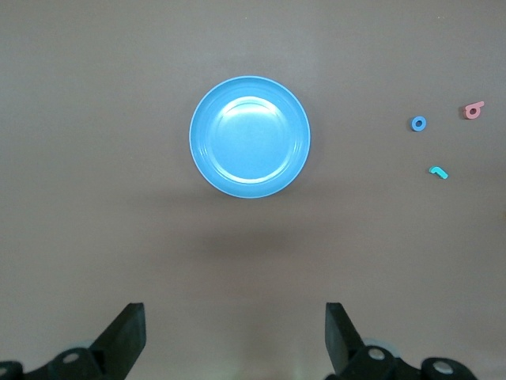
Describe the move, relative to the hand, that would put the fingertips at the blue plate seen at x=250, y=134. 0.1 cm right; 12.9 cm up; 36.5 cm forward
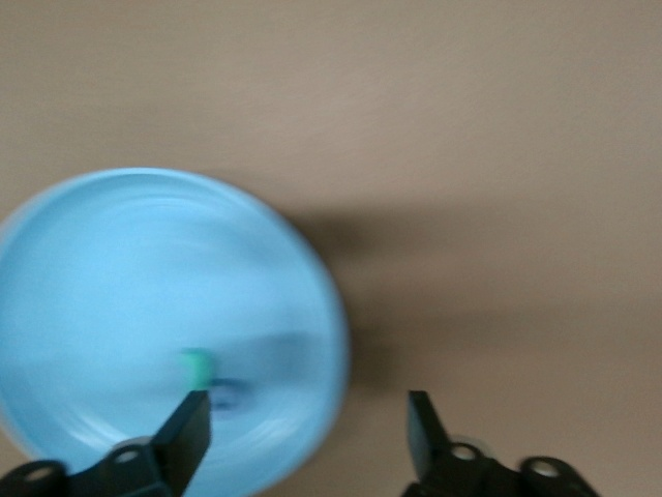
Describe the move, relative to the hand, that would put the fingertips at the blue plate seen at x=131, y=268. 10.5 cm left; 4.8 cm up; 6.7 cm forward
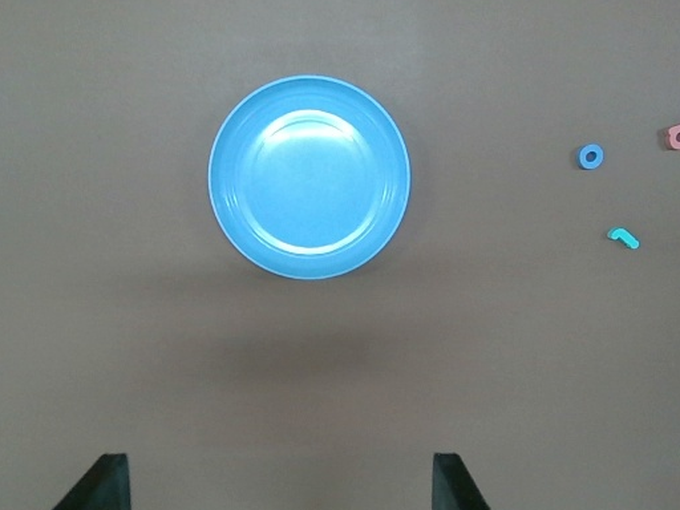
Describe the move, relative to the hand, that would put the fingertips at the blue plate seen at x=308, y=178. 0.3 cm right; 12.3 cm up; 36.9 cm forward
